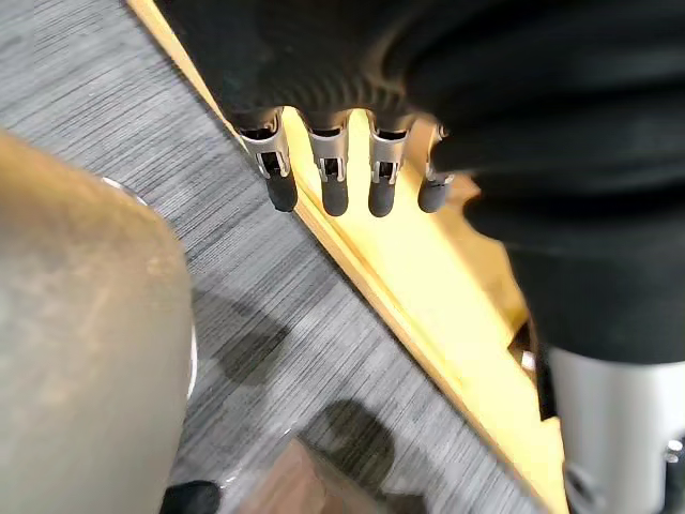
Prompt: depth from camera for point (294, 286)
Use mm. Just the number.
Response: 561

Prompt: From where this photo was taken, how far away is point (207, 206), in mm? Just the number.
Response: 504

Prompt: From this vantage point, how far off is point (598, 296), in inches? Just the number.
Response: 2.4

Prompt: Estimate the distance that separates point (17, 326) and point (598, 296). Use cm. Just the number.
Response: 14.5

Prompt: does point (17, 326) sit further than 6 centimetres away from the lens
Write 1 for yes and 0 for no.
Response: 1

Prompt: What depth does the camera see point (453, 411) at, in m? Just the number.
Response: 0.705

